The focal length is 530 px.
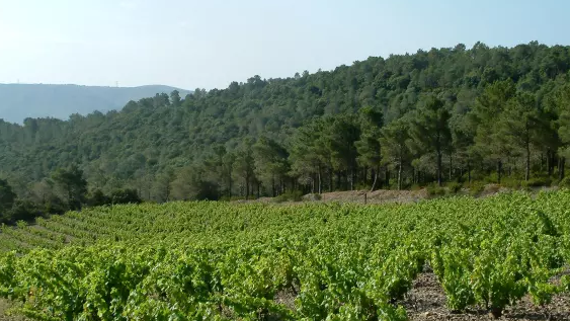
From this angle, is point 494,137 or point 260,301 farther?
point 494,137

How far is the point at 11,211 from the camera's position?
6126 centimetres

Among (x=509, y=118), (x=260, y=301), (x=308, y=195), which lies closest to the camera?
(x=260, y=301)

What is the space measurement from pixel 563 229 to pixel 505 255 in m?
3.72

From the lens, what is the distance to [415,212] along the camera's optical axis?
29.8 meters

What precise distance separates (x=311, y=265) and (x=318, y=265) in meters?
0.28

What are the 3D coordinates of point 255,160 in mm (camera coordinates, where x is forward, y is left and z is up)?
(68646, 3813, -2)

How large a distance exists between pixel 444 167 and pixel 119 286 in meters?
49.6

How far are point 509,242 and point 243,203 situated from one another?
46184 mm

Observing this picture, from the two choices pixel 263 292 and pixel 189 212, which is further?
pixel 189 212

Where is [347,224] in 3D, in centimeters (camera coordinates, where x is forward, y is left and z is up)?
(2768, -328, -333)

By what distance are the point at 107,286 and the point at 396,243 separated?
8978 mm

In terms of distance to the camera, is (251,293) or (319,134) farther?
(319,134)

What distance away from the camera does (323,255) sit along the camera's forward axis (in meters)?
13.1

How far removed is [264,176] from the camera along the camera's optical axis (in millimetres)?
66421

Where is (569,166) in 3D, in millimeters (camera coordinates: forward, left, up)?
(53017, -28306, -605)

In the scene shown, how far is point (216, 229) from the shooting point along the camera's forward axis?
40.4 metres

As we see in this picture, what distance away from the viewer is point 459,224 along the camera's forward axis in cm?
1887

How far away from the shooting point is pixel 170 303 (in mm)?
10900

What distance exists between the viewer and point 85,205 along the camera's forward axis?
68274mm

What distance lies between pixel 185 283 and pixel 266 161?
55.2m

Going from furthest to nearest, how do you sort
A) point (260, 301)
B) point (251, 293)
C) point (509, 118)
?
1. point (509, 118)
2. point (251, 293)
3. point (260, 301)

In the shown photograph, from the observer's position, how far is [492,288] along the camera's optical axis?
362 inches
